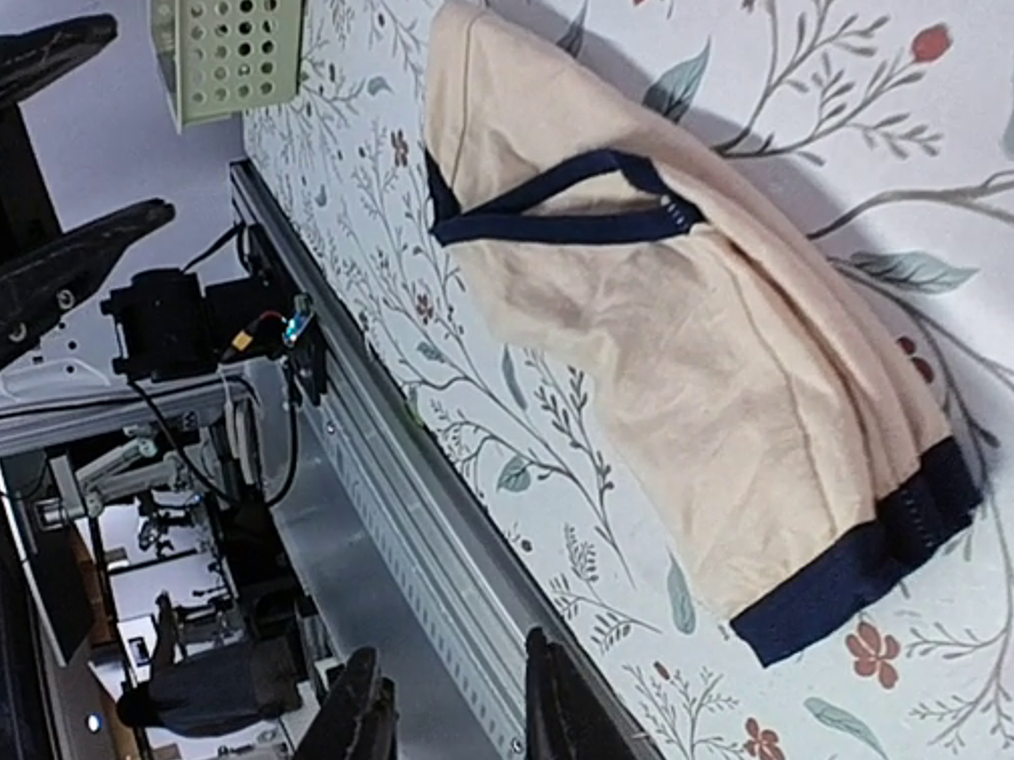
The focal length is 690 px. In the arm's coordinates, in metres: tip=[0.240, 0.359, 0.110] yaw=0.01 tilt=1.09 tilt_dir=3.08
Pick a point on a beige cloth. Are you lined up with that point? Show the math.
Beige cloth: pixel (756, 396)
Spot straight below the gripper: (778, 510)
Error right in the picture ~ -0.018 m
Error up in the picture ~ 0.016 m
Picture right, in the arm's axes = (cos(yaw), sin(yaw)) = (cos(0.01), sin(0.01)) = (1.000, 0.010)
Picture up, in the arm's axes = (-sin(yaw), cos(yaw)) = (-0.010, 1.000)
Move = error right * picture right + error up * picture up = -0.018 * (1.000, 0.010) + 0.016 * (-0.010, 1.000) = (-0.018, 0.016) m
New position = tip + move = (0.240, 0.359) + (-0.018, 0.016) = (0.222, 0.375) m
Distance to move = sqrt((-0.018)**2 + 0.016**2) = 0.024 m
Lined up (within 0.02 m)? 0.024 >= 0.02, so no
